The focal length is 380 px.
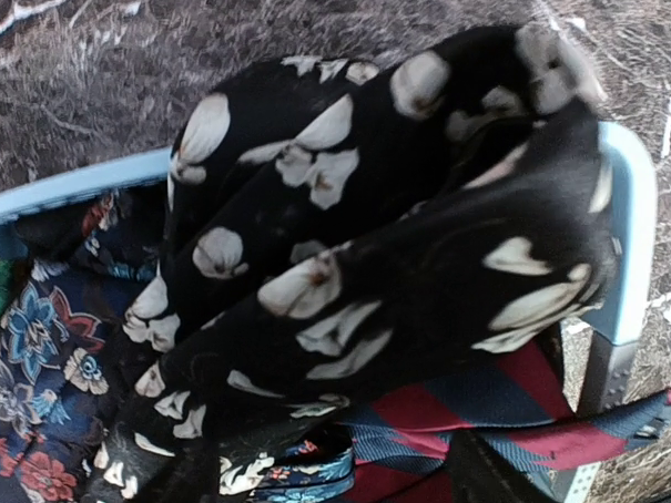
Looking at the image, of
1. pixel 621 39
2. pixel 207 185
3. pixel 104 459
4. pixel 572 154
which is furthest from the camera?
pixel 621 39

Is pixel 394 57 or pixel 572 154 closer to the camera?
pixel 572 154

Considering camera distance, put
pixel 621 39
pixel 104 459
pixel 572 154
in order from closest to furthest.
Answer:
1. pixel 572 154
2. pixel 104 459
3. pixel 621 39

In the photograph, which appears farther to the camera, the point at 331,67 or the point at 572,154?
the point at 331,67

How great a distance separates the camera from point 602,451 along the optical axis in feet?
0.30

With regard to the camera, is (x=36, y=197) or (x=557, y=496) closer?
(x=36, y=197)

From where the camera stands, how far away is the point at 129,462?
0.10 metres

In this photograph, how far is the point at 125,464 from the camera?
102 mm

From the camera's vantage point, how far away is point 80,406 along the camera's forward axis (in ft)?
0.39

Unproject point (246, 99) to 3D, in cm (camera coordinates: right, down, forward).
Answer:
(-1.8, -3.2, 7.4)

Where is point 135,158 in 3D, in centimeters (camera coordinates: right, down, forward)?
(-4.8, -2.2, 8.1)

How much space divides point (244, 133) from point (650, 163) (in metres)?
0.11

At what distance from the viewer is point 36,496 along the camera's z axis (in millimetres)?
117

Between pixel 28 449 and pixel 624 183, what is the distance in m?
0.24

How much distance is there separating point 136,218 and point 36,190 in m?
0.03

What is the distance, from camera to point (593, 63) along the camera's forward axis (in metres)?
0.15

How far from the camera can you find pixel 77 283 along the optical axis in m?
0.10

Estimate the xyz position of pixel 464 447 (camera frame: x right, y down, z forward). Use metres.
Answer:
(0.031, 0.047, 0.079)

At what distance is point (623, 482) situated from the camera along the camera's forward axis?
222 mm

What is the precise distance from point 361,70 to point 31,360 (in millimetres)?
156

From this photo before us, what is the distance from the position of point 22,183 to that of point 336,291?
0.690ft

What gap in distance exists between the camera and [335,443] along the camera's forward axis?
0.432 feet

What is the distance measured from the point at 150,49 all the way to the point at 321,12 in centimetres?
8.2
